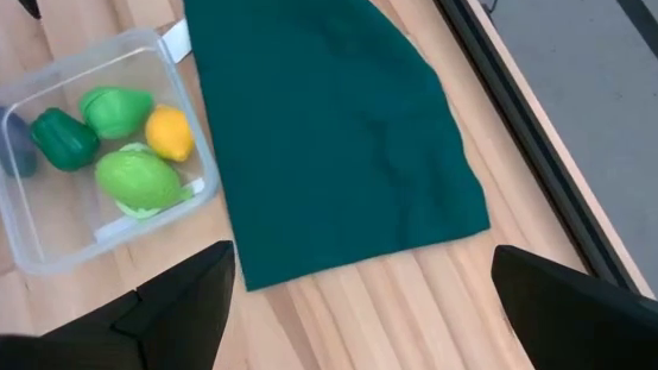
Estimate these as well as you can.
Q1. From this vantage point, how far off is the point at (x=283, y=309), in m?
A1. 0.341

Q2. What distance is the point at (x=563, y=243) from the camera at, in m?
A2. 0.347

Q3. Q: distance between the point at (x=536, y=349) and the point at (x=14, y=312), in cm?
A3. 43.5

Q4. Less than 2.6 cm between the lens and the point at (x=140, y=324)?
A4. no

